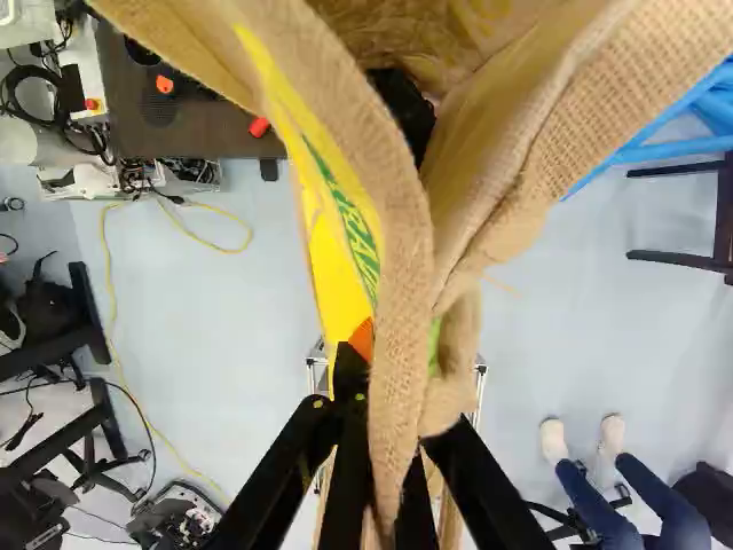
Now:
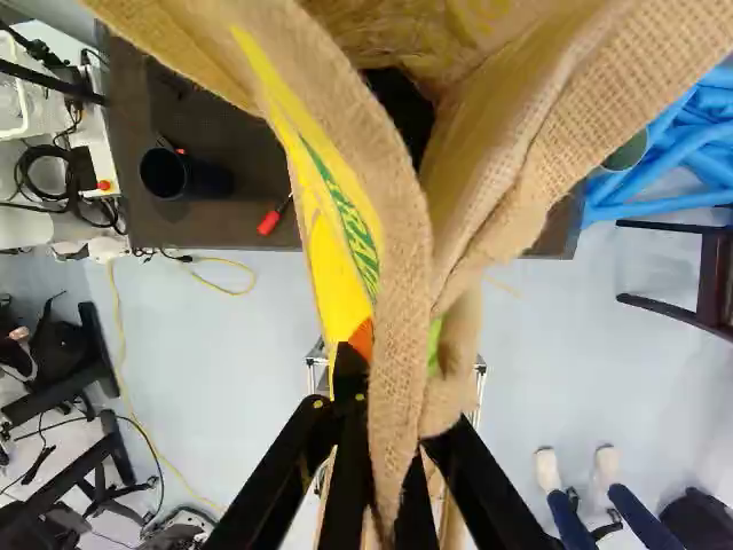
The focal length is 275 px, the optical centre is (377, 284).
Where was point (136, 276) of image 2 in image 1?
[128, 234]
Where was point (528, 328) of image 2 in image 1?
[534, 288]
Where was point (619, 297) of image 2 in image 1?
[628, 254]
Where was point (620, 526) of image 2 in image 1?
[629, 501]
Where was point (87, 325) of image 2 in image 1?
[77, 286]
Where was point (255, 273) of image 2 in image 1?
[251, 228]
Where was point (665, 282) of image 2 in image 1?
[676, 239]
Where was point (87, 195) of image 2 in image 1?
[75, 118]
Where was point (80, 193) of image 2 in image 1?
[68, 120]
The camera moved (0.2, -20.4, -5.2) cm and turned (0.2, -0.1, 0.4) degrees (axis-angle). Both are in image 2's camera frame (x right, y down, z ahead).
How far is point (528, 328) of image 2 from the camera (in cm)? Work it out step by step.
In image 1: (534, 288)
Lens distortion: small
Without the rotation = (534, 288) rotated by (-0.2, 0.1, -0.4) degrees = (535, 288)
Disparity in y = 288 − 328 = -40 px
Pixels from centre = 288 − 284 = 4 px
Depth = (focal length × move down − pixels from centre × move ahead) / disparity = (275 × (-20.4) − 4 × (-5.2)) / (-40) = (-5610 − (-20.8)) / (-40) = -5589.2 / (-40) = 139.7 cm
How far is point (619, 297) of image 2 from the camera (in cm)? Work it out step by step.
In image 1: (628, 254)
Lens distortion: small
Without the rotation = (628, 254) rotated by (-0.2, 0.1, -0.4) degrees = (629, 253)
Disparity in y = 253 − 297 = -44 px
Pixels from centre = 253 − 284 = -31 px
Depth = (focal length × move down − pixels from centre × move ahead) / disparity = (275 × (-20.4) − (-31) × (-5.2)) / (-44) = (-5610 − 161.2) / (-44) = -5771.2 / (-44) = 131.2 cm
